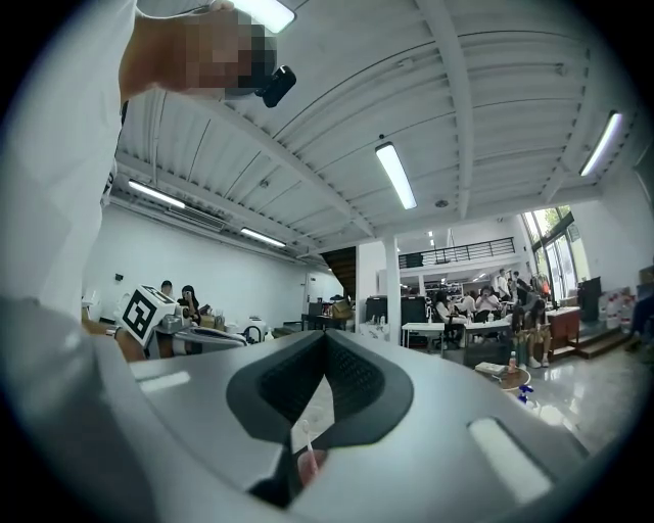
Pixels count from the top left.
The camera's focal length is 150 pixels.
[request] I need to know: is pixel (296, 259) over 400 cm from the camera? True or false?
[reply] true
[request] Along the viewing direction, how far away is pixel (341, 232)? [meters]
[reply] Looking through the camera, pixel (341, 232) is about 3.887 m away.
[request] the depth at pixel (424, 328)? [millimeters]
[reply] The range from the camera to pixel (424, 328) is 2256 mm.
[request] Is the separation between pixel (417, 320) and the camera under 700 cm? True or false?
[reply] true
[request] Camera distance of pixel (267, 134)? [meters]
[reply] Pixel (267, 134) appears at a camera distance of 1.417 m.
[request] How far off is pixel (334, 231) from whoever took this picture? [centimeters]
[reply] Relative to the camera, pixel (334, 231) sits at a depth of 383.4 cm.
